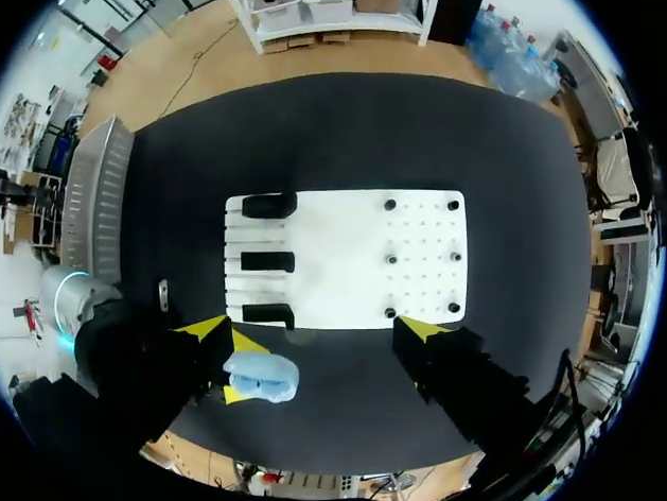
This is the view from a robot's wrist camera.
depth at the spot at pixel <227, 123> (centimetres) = 27
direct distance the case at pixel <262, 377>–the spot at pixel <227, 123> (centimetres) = 32
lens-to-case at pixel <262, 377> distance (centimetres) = 12
